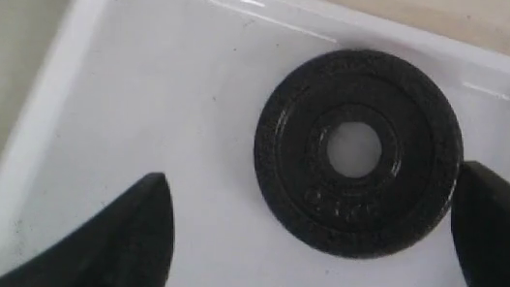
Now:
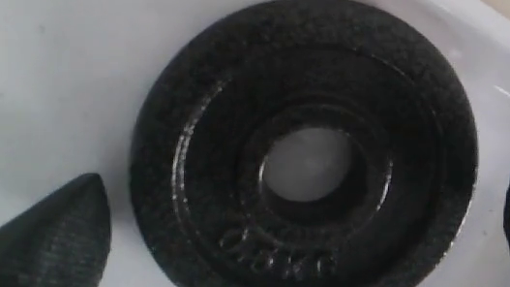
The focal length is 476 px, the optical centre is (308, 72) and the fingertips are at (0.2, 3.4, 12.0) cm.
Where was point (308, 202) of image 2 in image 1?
[358, 176]
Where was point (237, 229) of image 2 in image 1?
[314, 189]
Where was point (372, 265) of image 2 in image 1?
[400, 207]
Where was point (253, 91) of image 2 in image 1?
[309, 101]
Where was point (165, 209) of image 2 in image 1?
[271, 175]
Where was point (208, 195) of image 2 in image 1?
[295, 168]
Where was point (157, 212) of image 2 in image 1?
[267, 177]
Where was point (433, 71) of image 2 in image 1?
[412, 79]
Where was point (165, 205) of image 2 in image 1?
[271, 172]
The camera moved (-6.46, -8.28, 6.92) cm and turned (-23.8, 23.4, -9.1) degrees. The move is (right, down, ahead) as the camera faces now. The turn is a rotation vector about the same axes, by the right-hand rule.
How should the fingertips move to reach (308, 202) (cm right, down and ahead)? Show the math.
In image 1: (358, 176)
Lens distortion: small
Without the rotation = (358, 176) rotated by (23.8, -23.4, 9.1) degrees = (155, -36)
Parallax in y = -36 − 202 = -238 px
Pixels from centre = -36 − 72 = -108 px
Depth = (focal length × move down − pixels from centre × move ahead) ÷ parallax = (476 × (-8.28) − (-108) × 6.92) ÷ (-238) = (-3941.28 − (-747.36)) ÷ (-238) = -3193.92 ÷ (-238) = 13.4 cm
Right of the camera = (x − centre x) × depth ÷ focal length = (308 − 308) × 13.4 ÷ 476 = 0.0 cm
Down from the camera = (y − centre y) × depth ÷ focal length = (202 − 72) × 13.4 ÷ 476 = 3.7 cm
Offset = (right, down, depth) − fingertips = (0.0, 3.7, 13.4) − (0.2, 3.4, 12.0) = (-0.2, 0.3, 1.4) cm
Would closing now pinch that exact spot? maybe
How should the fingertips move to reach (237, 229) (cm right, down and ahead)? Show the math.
In image 1: (314, 189)
Lens distortion: small
Without the rotation = (314, 189) rotated by (23.8, -23.4, 9.1) degrees = (104, -30)
Parallax in y = -30 − 229 = -259 px
Pixels from centre = -30 − 72 = -102 px
Depth = (focal length × move down − pixels from centre × move ahead) ÷ parallax = (476 × (-8.28) − (-102) × 6.92) ÷ (-259) = (-3941.28 − (-705.84)) ÷ (-259) = -3235.44 ÷ (-259) = 12.5 cm
Right of the camera = (x − centre x) × depth ÷ focal length = (237 − 308) × 12.5 ÷ 476 = -1.9 cm
Down from the camera = (y − centre y) × depth ÷ focal length = (229 − 72) × 12.5 ÷ 476 = 4.1 cm
Offset = (right, down, depth) − fingertips = (-1.9, 4.1, 12.5) − (0.2, 3.4, 12.0) = (-2.1, 0.7, 0.5) cm
Would closing now pinch that exact spot? yes
